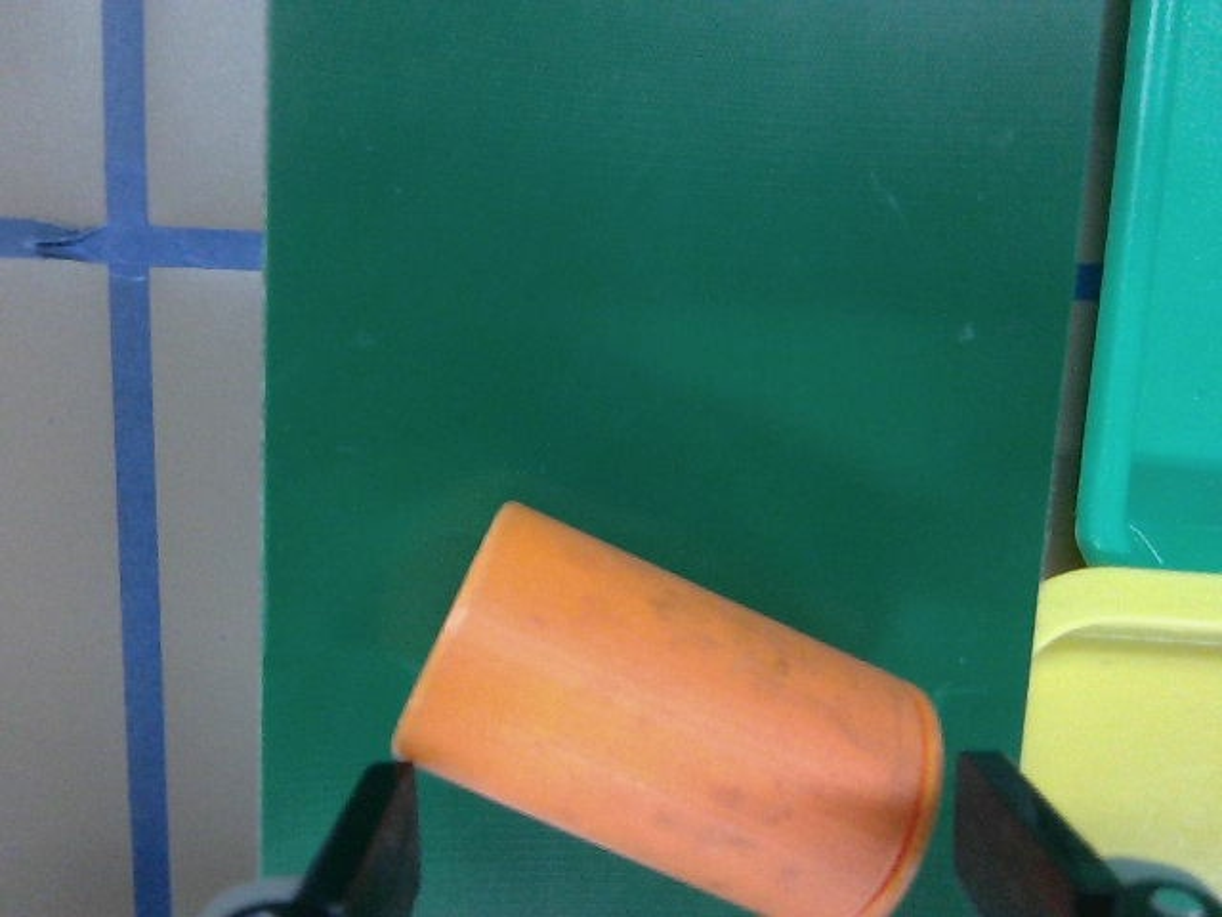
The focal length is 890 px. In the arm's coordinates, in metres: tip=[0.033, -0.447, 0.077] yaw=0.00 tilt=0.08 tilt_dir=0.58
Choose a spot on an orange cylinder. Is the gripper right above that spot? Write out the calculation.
Orange cylinder: pixel (596, 692)
Spot straight below the gripper: (680, 778)
Offset right in the image ≈ -0.016 m
Offset up in the image ≈ 0.024 m
Image right, in the arm's axes = (cos(yaw), sin(yaw)) = (cos(0.00), sin(0.00)) = (1.000, 0.000)
Image up, in the arm's axes = (-sin(yaw), cos(yaw)) = (0.000, 1.000)
Move = offset right * image right + offset up * image up = -0.016 * (1.000, 0.000) + 0.024 * (0.000, 1.000) = (-0.016, 0.024) m
Goal = tip + move = (0.033, -0.447) + (-0.016, 0.024) = (0.017, -0.423) m
Distance to move = sqrt((-0.016)^2 + 0.024^2) = 0.029 m
Lined up (within 0.02 m)? 0.029 >= 0.02, so no
